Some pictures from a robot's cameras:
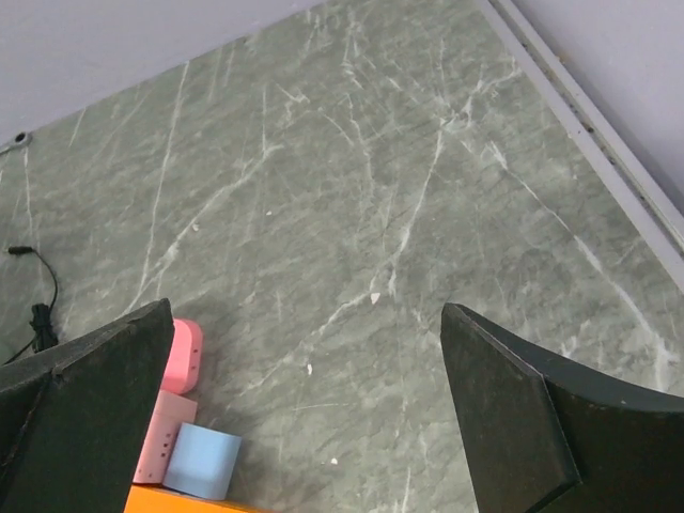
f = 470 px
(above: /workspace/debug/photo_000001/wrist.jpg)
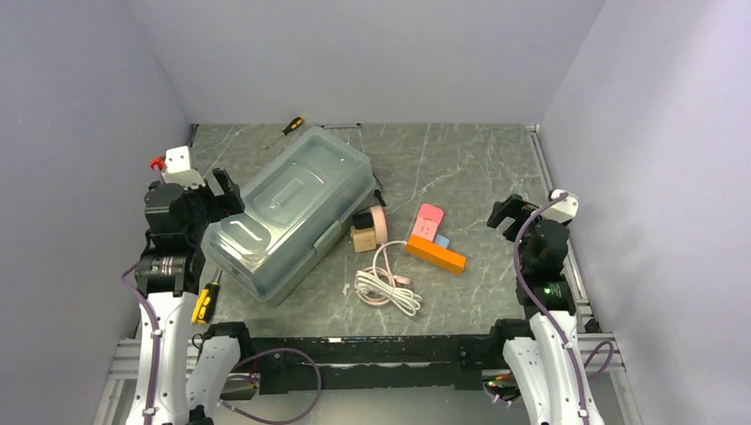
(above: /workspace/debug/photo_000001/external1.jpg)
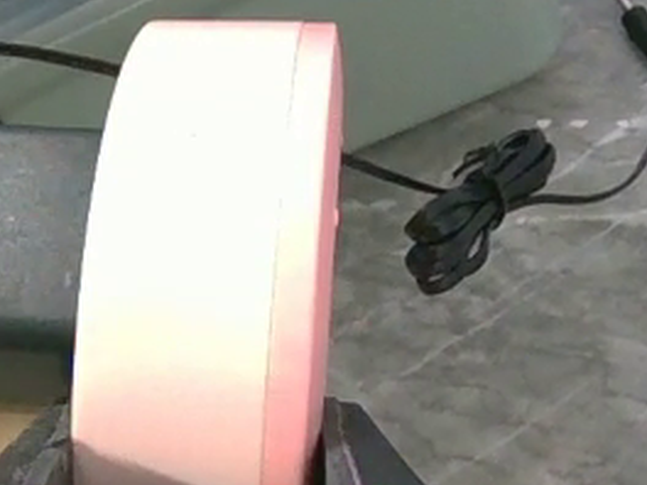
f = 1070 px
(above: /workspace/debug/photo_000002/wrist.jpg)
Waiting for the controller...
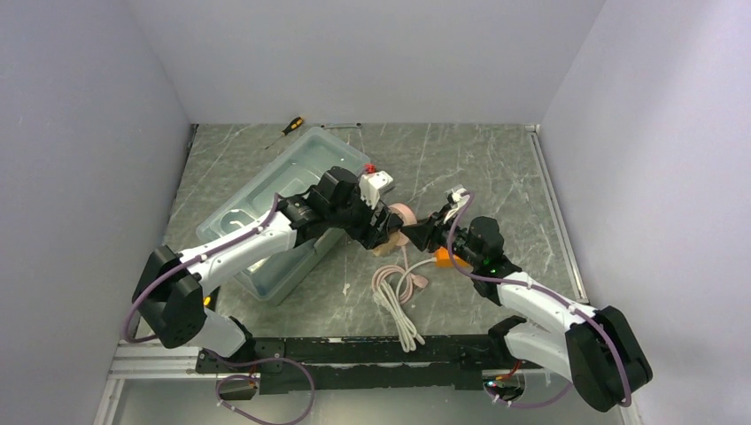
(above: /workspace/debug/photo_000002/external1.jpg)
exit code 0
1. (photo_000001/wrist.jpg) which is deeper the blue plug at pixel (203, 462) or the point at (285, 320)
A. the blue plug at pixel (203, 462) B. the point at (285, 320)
B
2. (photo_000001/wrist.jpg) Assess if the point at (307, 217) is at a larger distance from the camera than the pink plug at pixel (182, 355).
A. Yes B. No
A
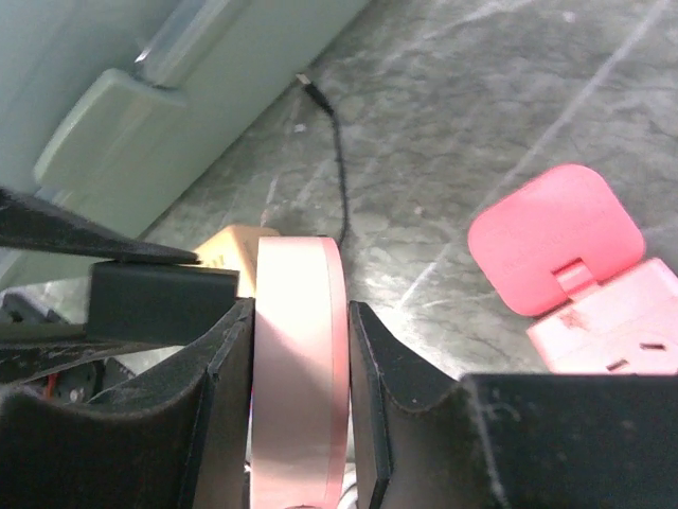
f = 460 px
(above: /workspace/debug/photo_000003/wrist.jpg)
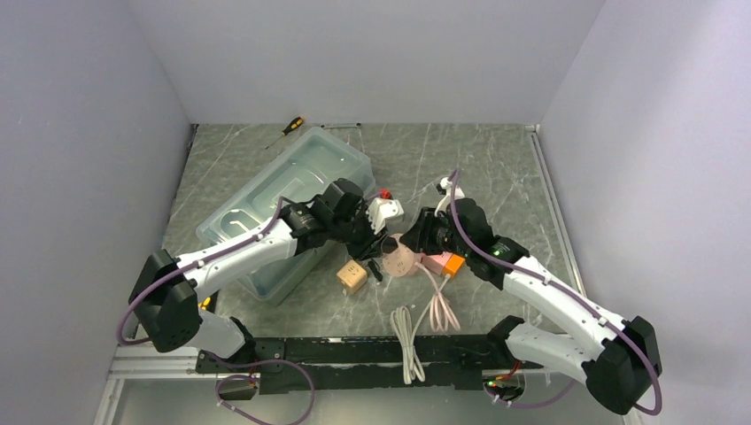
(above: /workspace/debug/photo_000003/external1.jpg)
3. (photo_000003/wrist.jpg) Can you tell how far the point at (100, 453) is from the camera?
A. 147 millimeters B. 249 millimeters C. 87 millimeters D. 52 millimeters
D
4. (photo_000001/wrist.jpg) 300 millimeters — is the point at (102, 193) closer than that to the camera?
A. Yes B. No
B
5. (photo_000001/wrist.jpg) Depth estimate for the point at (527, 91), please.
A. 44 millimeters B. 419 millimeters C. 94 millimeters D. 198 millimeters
B
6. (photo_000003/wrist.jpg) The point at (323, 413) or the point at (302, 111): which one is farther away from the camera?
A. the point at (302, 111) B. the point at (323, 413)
A
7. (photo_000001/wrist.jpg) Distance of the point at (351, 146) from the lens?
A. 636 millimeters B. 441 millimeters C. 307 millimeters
B
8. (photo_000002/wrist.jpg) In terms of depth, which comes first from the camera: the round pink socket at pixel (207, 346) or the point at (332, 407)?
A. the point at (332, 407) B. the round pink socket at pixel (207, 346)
B
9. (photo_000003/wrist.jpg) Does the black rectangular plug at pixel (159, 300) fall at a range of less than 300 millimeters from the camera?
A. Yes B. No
A
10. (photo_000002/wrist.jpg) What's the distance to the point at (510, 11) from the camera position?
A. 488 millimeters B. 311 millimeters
B
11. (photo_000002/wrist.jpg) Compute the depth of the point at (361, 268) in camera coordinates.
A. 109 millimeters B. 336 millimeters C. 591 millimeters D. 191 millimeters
B
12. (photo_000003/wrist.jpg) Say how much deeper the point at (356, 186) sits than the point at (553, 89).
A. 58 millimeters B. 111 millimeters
A
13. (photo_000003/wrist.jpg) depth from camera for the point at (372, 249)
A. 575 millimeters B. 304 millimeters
B
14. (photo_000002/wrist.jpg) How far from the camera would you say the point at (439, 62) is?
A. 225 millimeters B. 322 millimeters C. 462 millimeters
B
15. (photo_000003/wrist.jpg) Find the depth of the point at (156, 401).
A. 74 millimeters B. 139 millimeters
A
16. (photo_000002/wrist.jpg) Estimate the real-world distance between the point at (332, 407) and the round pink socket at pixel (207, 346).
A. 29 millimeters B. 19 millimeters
A
